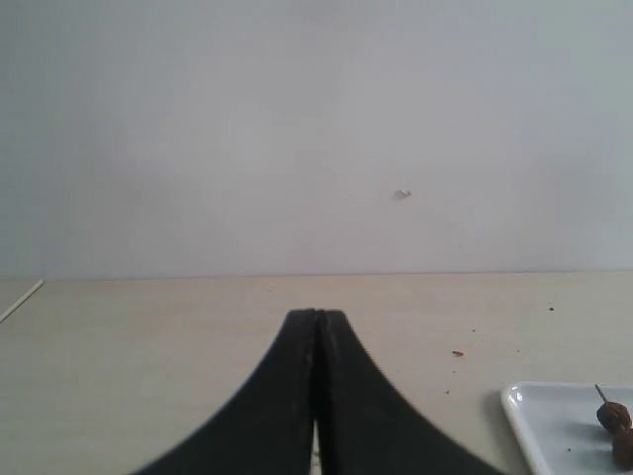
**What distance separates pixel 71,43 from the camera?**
Roughly 59.2 cm from the viewpoint.

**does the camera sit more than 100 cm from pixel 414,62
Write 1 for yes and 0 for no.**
0

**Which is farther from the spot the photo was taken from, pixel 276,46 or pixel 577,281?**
Farther: pixel 577,281

